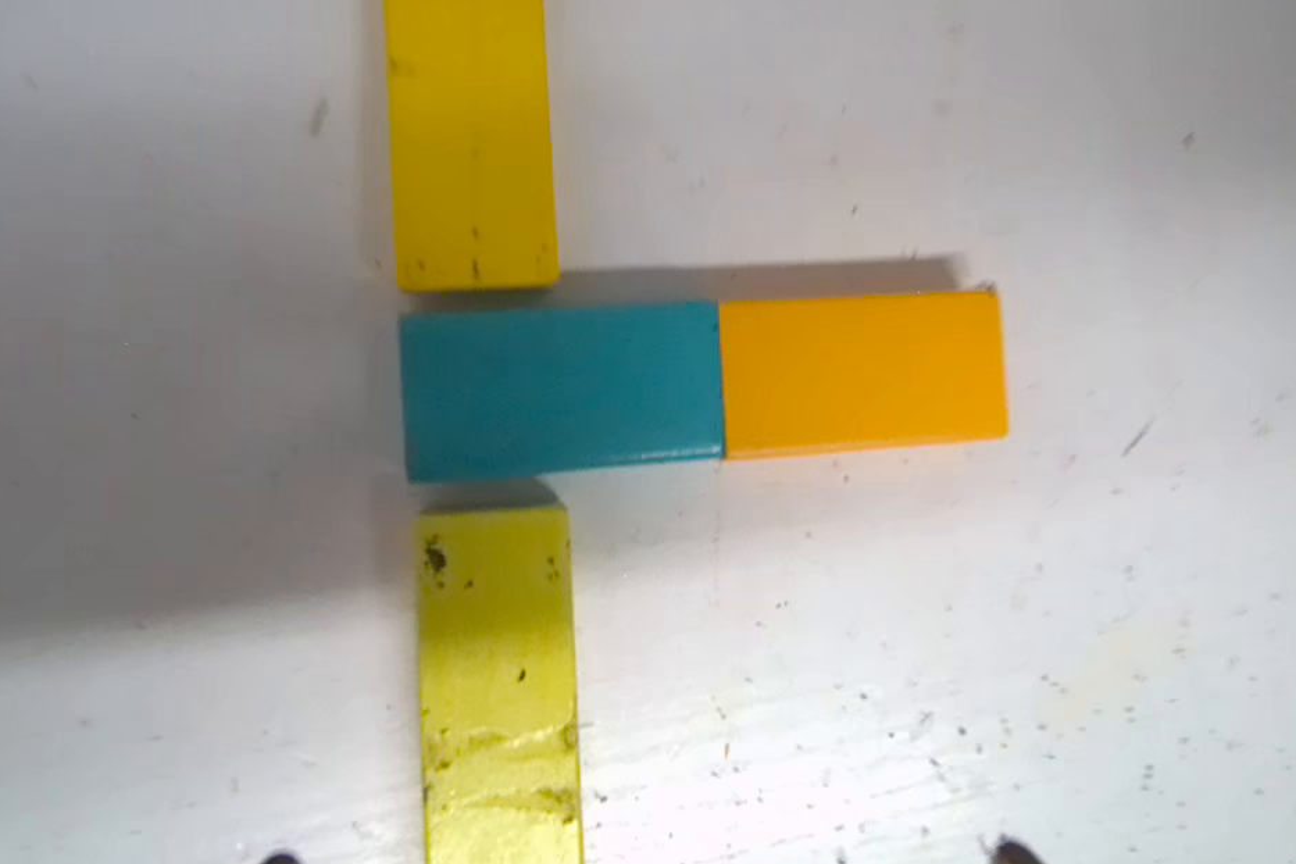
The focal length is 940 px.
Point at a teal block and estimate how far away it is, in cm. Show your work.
Pixel: (535, 391)
Edge pixels: (402, 398), (721, 386)
Size in pixels = √((721 − 402)² + (398 − 386)²) = 319 px
True size ≈ 5.9 cm
Distance from the camera = focal length × true size ÷ size in pixels = 940 × 5.9 ÷ 319 = 17.4 cm
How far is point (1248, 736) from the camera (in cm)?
21.3
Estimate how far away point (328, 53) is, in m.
0.18
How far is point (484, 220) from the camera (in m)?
0.17
